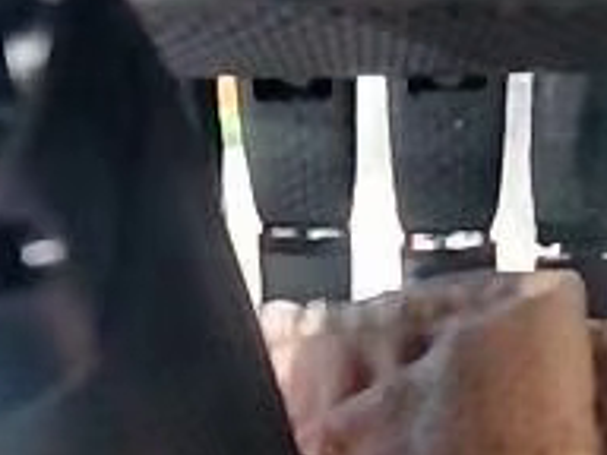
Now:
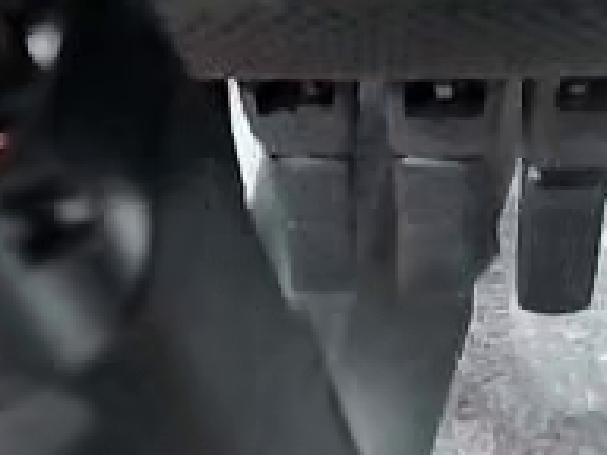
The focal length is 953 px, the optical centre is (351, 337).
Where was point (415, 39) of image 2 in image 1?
on the gripper
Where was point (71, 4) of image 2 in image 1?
on the gripper
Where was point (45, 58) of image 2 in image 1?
on the gripper
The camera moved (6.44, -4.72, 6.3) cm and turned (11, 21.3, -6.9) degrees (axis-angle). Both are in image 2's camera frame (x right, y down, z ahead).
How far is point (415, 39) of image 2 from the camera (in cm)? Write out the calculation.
Same point in image 1: it moves with the camera, so can't triangulate
Depth: about 7.8 cm
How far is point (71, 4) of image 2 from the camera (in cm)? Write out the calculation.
Same point in image 1: it moves with the camera, so can't triangulate
Depth: about 6.5 cm
